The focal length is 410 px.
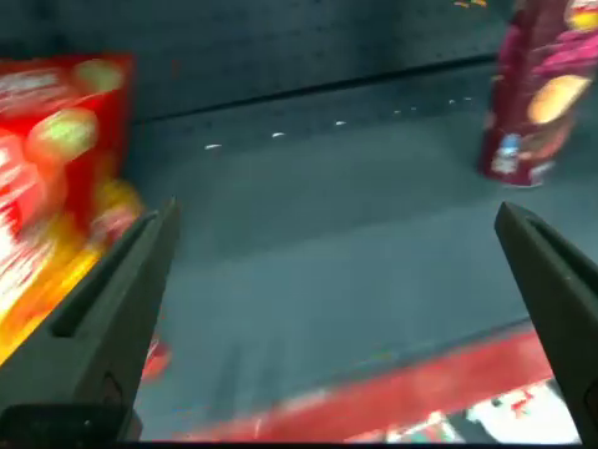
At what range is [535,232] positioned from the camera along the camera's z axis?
10.7 cm

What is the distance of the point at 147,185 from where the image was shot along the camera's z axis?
0.396 metres

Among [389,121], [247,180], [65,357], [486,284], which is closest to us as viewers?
[65,357]

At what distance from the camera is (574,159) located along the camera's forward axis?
15.68 inches

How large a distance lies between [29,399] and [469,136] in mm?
455

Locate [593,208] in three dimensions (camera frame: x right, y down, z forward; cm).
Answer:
(25.3, -1.3, 34.1)

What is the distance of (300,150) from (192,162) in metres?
0.112

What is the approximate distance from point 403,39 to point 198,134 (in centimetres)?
23.4

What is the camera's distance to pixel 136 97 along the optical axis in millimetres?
374

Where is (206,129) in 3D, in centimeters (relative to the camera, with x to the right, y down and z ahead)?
(-9.1, -9.4, 40.9)

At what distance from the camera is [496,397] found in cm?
25.7

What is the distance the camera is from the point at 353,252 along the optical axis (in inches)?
12.41

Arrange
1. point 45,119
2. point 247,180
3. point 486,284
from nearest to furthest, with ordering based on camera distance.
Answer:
point 45,119, point 486,284, point 247,180

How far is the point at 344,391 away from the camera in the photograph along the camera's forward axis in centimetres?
23.2

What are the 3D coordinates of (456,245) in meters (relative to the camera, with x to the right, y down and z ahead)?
(0.124, 0.016, 0.316)

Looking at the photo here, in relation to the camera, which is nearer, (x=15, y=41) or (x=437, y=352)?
(x=437, y=352)

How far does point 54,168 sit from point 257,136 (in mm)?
230

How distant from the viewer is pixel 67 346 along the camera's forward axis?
0.247 feet

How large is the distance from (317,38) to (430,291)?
0.265 meters

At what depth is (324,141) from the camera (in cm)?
44.2

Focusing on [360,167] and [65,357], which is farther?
[360,167]

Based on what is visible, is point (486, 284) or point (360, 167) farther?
point (360, 167)

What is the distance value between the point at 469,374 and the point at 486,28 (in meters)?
0.384
